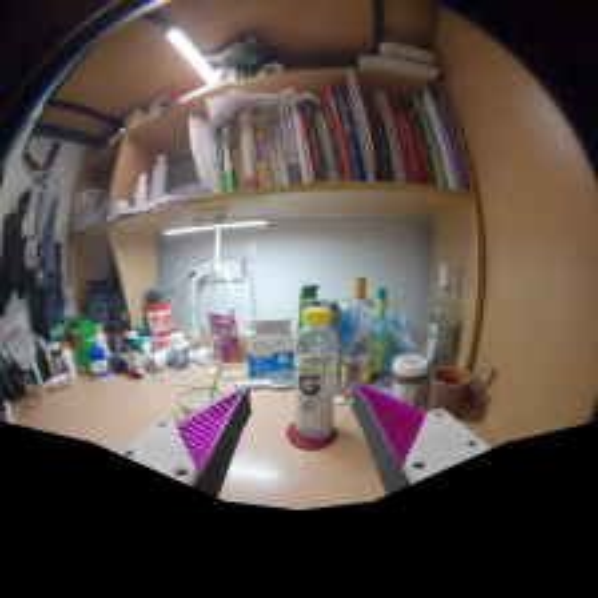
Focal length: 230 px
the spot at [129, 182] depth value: 0.572 m.
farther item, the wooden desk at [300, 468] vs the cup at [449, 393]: The cup.
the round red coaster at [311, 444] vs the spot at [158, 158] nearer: The round red coaster at [311, 444].
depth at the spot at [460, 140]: 0.344 m.
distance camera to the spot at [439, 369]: 0.442 m.
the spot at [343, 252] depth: 0.823 m.
